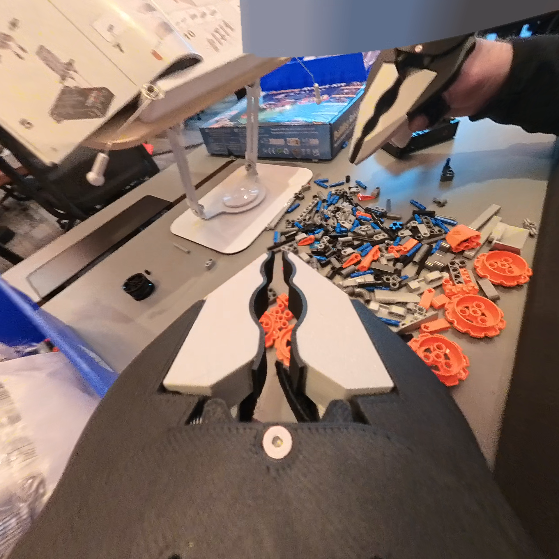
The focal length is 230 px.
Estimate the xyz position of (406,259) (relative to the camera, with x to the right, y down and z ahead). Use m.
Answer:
(0.134, -0.021, 0.248)

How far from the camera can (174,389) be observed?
6.3 cm

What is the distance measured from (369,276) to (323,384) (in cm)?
19.7

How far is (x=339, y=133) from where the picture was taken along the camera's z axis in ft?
1.348

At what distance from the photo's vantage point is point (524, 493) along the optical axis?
4.88 inches

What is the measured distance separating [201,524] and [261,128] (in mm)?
526

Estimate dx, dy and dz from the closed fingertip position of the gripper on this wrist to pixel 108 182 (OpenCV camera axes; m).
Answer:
(-0.844, -0.460, 1.003)

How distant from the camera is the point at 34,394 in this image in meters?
0.162

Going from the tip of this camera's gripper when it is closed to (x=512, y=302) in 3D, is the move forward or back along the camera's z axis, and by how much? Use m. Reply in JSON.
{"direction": "forward", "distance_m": 0.051}

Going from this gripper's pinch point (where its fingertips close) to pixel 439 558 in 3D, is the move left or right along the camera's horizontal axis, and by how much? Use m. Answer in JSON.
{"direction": "right", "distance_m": 0.025}

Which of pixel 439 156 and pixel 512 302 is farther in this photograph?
pixel 439 156

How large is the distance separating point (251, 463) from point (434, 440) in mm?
41

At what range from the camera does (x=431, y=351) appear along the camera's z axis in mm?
186

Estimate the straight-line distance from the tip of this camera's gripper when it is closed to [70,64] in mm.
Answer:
229

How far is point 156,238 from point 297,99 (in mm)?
408

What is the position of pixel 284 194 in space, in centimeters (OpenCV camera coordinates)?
(0.9, -13.9, 38.2)

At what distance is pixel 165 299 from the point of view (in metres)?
0.295

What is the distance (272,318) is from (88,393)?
16.1cm

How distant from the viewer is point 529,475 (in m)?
0.127

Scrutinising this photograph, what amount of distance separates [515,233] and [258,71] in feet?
1.122

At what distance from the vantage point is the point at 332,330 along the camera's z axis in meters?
0.081

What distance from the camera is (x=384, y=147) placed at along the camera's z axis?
40.3 centimetres

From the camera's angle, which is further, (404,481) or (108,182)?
(108,182)

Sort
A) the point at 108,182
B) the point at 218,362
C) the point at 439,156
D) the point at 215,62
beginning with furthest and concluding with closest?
the point at 108,182
the point at 439,156
the point at 215,62
the point at 218,362

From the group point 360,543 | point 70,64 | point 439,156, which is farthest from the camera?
point 439,156

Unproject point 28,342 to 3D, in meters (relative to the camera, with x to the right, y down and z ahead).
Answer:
(-0.295, 0.074, 0.275)

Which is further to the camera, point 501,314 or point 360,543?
point 501,314
